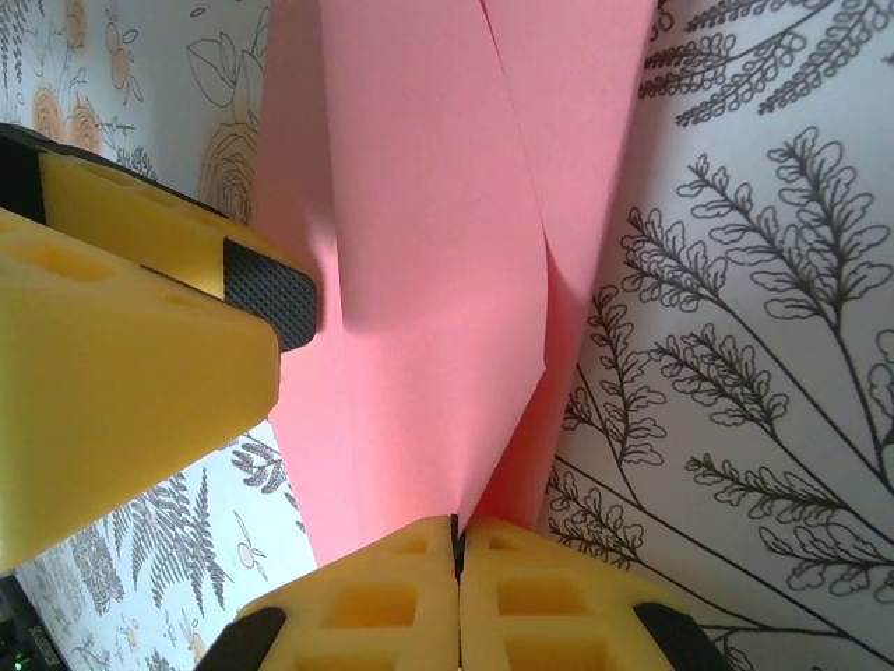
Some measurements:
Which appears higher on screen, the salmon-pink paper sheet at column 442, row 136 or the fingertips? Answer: the salmon-pink paper sheet at column 442, row 136
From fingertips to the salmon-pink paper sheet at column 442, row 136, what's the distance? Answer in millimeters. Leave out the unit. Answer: 68
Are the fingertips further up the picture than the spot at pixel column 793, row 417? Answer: no
